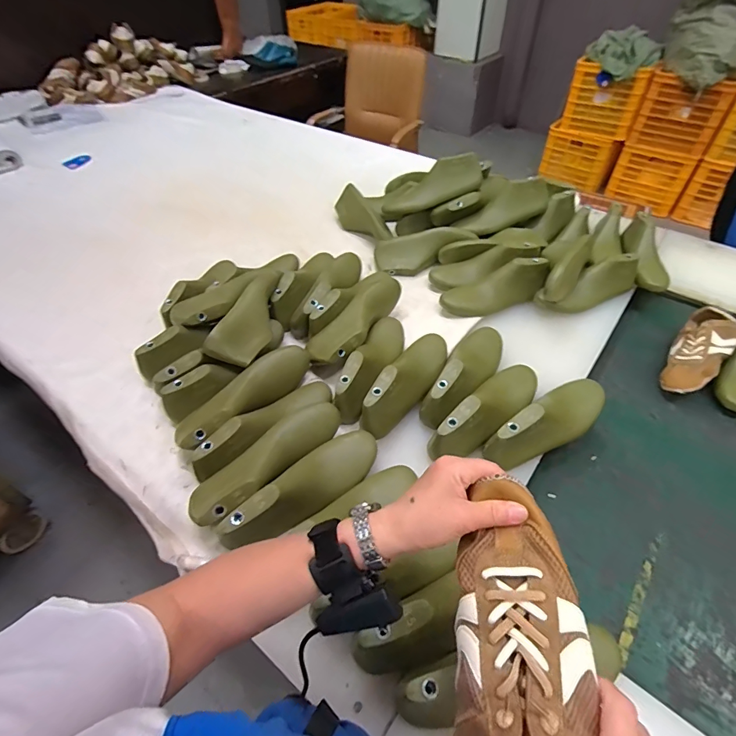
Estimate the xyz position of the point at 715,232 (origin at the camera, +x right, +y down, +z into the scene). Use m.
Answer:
(1.208, -0.470, 1.423)

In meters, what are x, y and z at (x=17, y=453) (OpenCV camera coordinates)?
(-1.196, 0.292, 1.394)

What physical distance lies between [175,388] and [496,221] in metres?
0.820

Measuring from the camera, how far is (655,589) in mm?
578

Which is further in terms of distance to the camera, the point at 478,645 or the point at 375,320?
the point at 375,320

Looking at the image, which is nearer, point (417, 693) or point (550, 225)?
point (417, 693)

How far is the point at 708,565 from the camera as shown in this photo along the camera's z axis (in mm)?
599

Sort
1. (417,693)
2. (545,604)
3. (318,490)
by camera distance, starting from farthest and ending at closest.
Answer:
(318,490)
(417,693)
(545,604)

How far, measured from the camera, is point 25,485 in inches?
55.35

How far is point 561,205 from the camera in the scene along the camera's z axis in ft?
3.522

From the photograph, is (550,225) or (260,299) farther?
(550,225)

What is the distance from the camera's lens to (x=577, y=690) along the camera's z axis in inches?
10.43

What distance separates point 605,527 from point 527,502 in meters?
0.427

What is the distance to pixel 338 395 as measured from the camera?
2.182 ft

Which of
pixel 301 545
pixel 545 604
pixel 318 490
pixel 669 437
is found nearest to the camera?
pixel 545 604

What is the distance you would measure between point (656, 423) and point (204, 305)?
87.4cm

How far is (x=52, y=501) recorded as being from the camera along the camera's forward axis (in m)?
1.457

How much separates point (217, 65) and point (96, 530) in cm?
244.3

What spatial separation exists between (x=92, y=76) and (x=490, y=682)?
2591 mm

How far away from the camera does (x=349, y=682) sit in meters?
0.478

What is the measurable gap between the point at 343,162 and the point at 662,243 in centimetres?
101.9

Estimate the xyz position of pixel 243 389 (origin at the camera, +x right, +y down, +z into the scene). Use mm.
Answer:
(-203, 36, 667)

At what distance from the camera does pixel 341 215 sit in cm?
115.4
